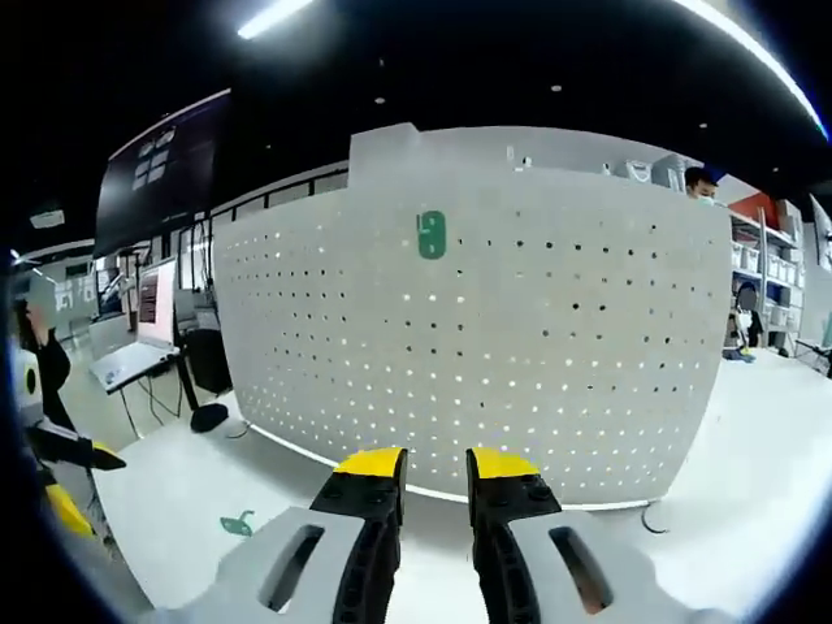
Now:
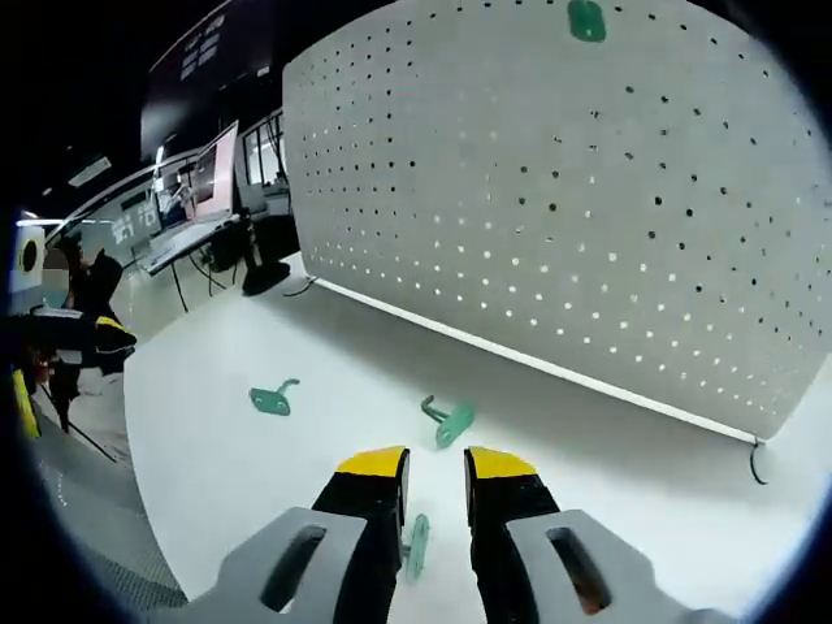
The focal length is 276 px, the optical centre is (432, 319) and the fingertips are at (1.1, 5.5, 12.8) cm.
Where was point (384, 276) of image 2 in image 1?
[313, 423]
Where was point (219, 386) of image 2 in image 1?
[188, 511]
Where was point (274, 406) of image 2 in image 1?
[240, 529]
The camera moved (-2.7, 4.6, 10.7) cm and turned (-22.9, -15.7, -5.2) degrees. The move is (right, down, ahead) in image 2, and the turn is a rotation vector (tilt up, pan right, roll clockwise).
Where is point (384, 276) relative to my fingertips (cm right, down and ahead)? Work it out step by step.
Match in image 1: (313, 423)
Lens distortion: too large to triangulate
Depth ≈ 31.8 cm
Right of the camera ≈ -5.7 cm
Down from the camera ≈ -5.1 cm
From the fingertips = (right, down, depth) - fingertips = (-5.7, -5.1, 31.8) - (1.1, 5.5, 12.8) = (-6.8, -10.6, 19.0) cm
Between the fingers? no
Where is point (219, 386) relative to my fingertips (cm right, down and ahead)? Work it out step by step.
Match in image 1: (188, 511)
Lens distortion: too large to triangulate
Depth ≈ 23.0 cm
Right of the camera ≈ -23.6 cm
Down from the camera ≈ 7.5 cm
From the fingertips = (right, down, depth) - fingertips = (-23.6, 7.5, 23.0) - (1.1, 5.5, 12.8) = (-24.7, 2.0, 10.2) cm
Between the fingers? no
